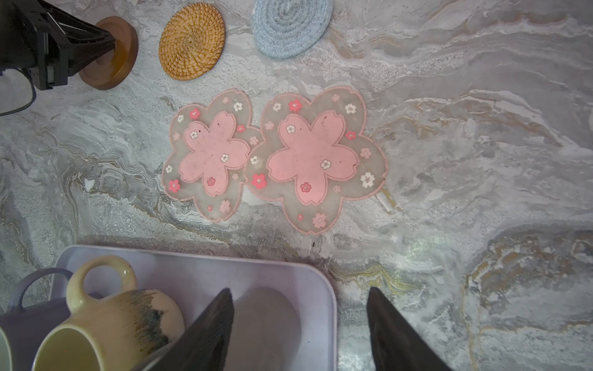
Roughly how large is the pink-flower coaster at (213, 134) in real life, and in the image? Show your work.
Real size ≈ 13.9 cm
Edge pixels: (192, 199), (231, 89)
Size in the image = √((231 - 192)² + (199 - 89)²) = 117 px
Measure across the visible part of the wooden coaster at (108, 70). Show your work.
Real size ≈ 10.7 cm
Edge pixels: (99, 89), (123, 19)
Size in the image = √((123 - 99)² + (89 - 19)²) = 74 px
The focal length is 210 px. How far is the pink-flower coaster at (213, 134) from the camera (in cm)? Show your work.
Distance = focal length · real size / size in the image = 210 · 13.9 / 117 = 24.9 cm
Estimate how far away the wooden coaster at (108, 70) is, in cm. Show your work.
Distance = focal length · real size / size in the image = 210 · 10.7 / 74 = 30.4 cm
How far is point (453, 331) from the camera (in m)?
0.182
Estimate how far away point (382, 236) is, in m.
0.205
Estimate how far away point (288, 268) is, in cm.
22.0
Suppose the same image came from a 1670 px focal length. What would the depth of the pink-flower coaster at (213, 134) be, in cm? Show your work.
Distance = focal length · real size / size in the image = 1670 · 13.9 / 117 = 198.4 cm
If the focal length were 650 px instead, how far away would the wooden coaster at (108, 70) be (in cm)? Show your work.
Distance = focal length · real size / size in the image = 650 · 10.7 / 74 = 94.0 cm
